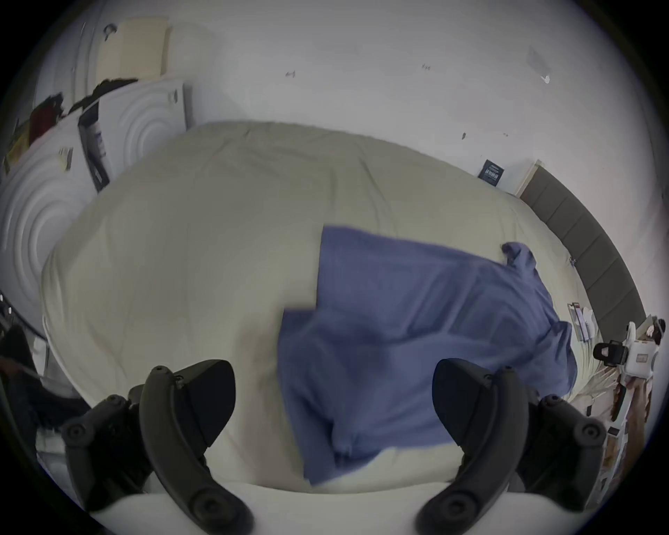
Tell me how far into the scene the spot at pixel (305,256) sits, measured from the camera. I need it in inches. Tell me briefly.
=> About 11.2 inches from the camera.
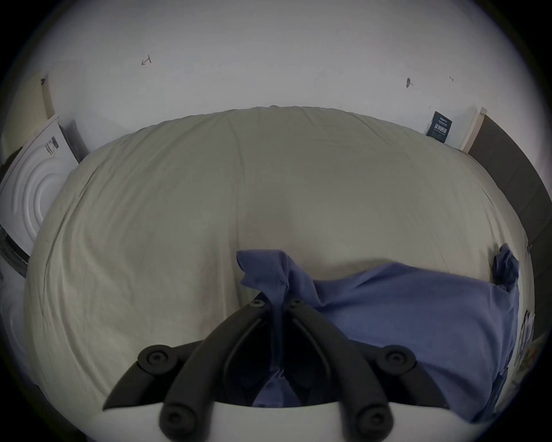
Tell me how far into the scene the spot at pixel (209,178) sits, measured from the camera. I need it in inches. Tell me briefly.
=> About 7.9 inches from the camera.
